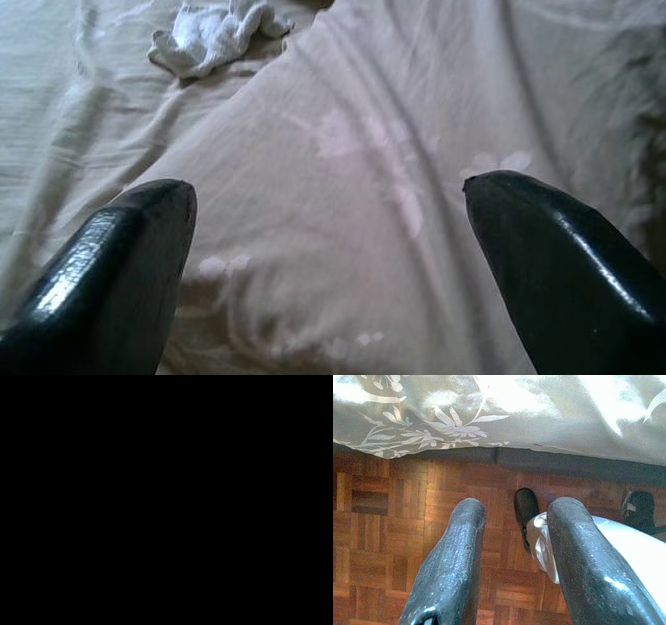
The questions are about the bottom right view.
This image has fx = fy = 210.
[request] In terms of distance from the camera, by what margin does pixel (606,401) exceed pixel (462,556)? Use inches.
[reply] approximately 6.7 inches
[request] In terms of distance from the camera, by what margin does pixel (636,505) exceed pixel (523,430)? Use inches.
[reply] approximately 14.5 inches
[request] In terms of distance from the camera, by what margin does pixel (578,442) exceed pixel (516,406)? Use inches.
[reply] approximately 2.4 inches
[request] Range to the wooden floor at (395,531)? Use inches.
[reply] approximately 29.2 inches
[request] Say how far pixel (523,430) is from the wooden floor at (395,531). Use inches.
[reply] approximately 25.3 inches
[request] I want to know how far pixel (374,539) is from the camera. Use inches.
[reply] approximately 29.7 inches
